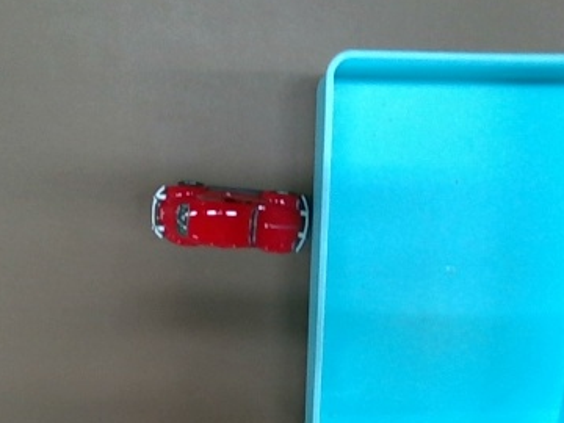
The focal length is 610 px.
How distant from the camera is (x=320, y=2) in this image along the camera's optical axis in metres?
0.447

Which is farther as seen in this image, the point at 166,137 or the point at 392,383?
the point at 392,383

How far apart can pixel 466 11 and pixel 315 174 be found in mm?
163

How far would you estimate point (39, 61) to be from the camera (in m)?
0.437

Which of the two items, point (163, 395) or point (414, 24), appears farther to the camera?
point (163, 395)

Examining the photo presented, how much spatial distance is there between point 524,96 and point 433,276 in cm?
15.2

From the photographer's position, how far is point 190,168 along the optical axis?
46.1cm

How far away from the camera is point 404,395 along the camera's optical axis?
50.8 cm

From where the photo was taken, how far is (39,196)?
454 millimetres

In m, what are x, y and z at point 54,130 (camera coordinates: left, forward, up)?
(0.170, 0.446, 0.060)

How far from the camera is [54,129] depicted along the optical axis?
446 millimetres

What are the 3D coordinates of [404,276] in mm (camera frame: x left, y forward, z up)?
(-98, 490, -53)

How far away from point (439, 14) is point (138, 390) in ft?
1.225

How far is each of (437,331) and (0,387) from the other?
364 millimetres

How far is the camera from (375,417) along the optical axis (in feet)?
1.671

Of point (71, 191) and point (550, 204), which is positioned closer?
point (71, 191)

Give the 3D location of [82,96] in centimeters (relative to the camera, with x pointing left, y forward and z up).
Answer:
(14.7, 44.4, 8.4)

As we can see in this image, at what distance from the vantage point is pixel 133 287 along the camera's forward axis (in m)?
0.474

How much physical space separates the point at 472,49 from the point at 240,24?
0.561 feet

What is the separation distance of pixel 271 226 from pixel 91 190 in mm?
141

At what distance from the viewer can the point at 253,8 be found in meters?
0.444
